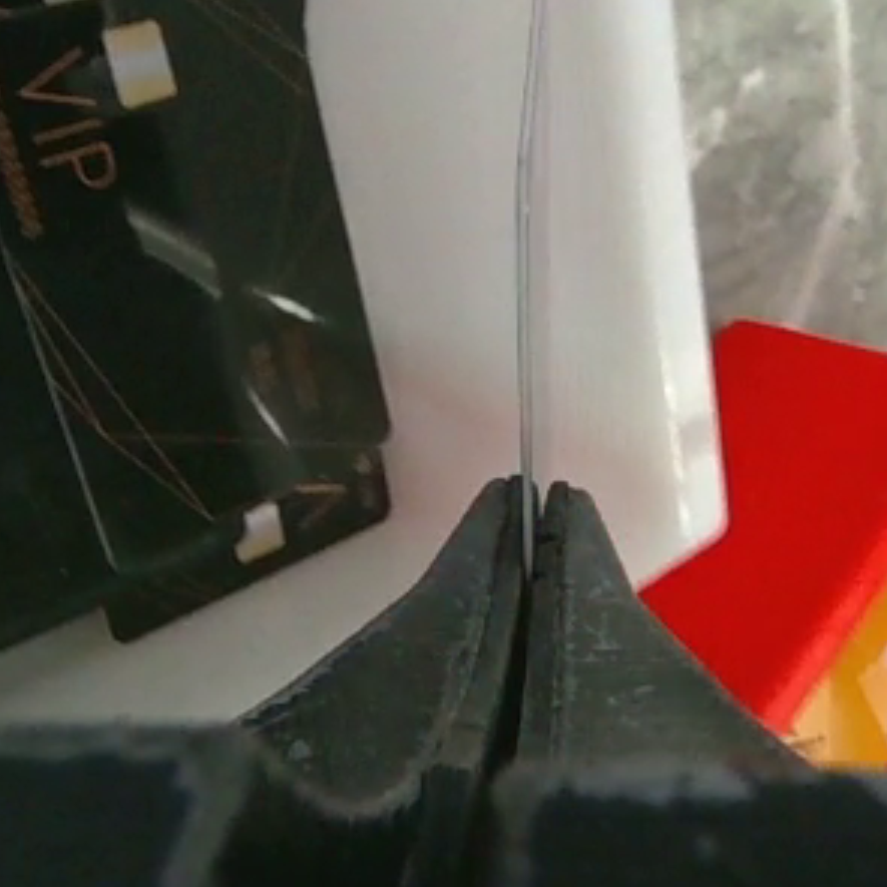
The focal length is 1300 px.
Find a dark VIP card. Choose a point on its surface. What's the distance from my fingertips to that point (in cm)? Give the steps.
Where the fingertips would meet: at (544, 512), depth ≈ 14.9 cm
Dark VIP card: at (136, 97), depth ≈ 18.9 cm
Ahead = object depth - fingertip depth = 18.9 - 14.9 = 4.0 cm
Right of the fingertips ≈ -6.1 cm
Down from the fingertips ≈ -5.6 cm
Total distance = √(ahead² + right² + down²) = √(4.0² + (-6.1)² + (-5.6)²) = 9.2 cm
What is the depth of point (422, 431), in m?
0.23
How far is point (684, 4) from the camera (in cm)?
27.6
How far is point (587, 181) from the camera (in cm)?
17.6
